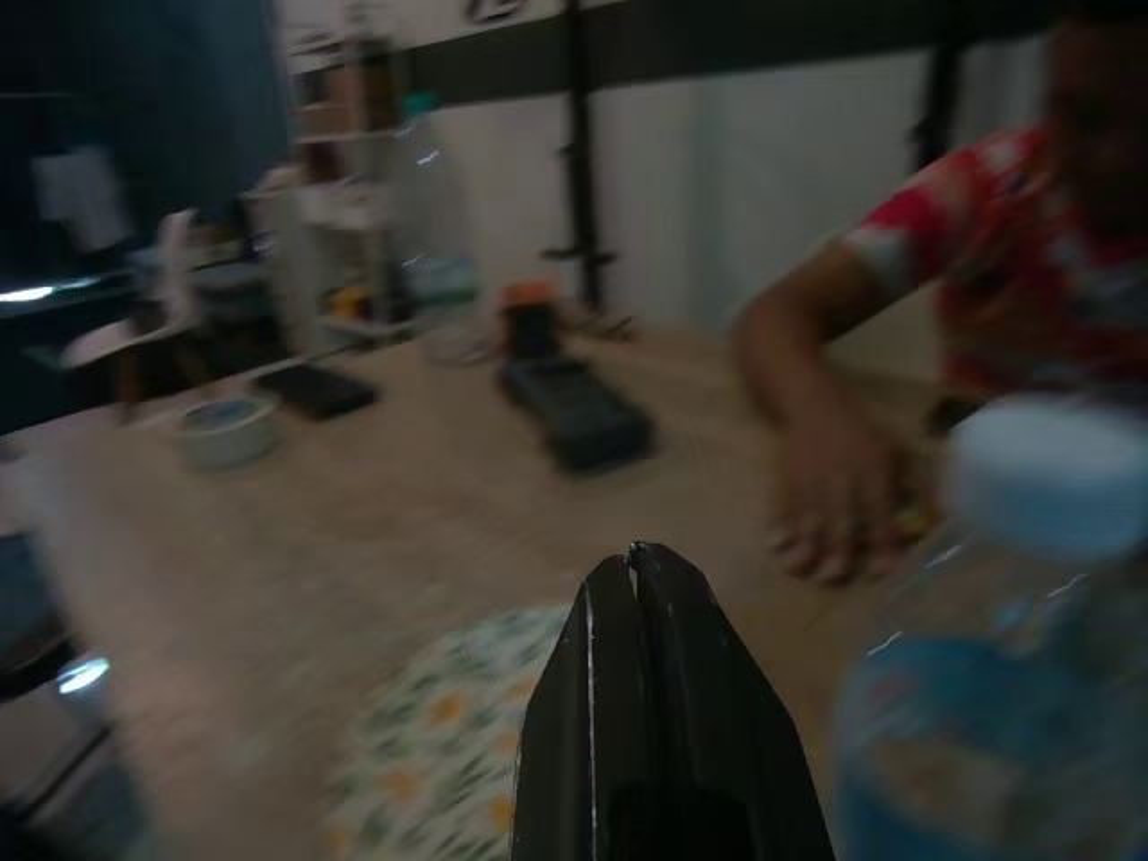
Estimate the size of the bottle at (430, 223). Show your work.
Actual size ≈ 23.1 cm
Endpoints: (407, 98), (456, 363)
Size in pixels = √((456 - 407)² + (363 - 98)²) = 269 px
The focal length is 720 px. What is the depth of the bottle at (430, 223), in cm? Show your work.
Depth = focal length × actual size / size in pixels = 720 × 23.1 / 269 = 61.8 cm
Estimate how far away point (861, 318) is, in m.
0.569
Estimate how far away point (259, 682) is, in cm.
30.4
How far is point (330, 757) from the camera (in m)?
0.262
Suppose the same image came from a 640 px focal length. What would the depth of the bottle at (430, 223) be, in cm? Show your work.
Depth = focal length × actual size / size in pixels = 640 × 23.1 / 269 = 55.0 cm
